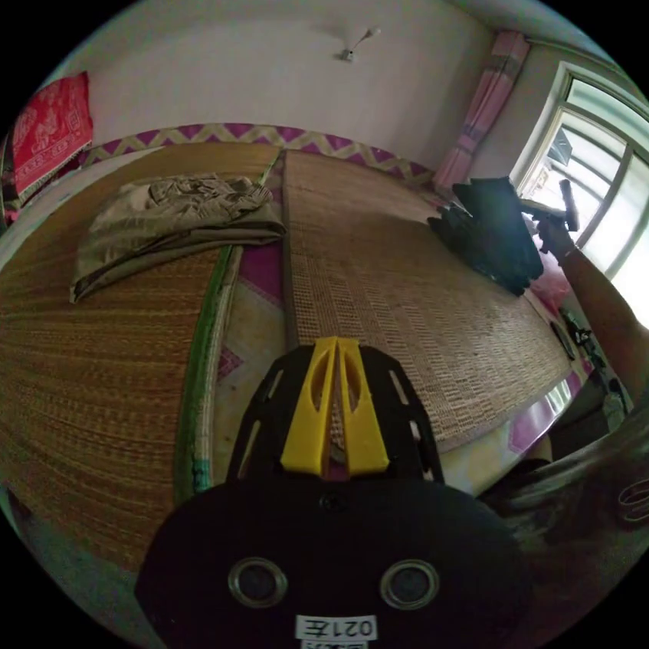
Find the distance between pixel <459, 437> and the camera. I'd say 26.3 centimeters.
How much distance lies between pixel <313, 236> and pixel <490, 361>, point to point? 51.8 centimeters
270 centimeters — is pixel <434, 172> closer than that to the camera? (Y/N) Y.
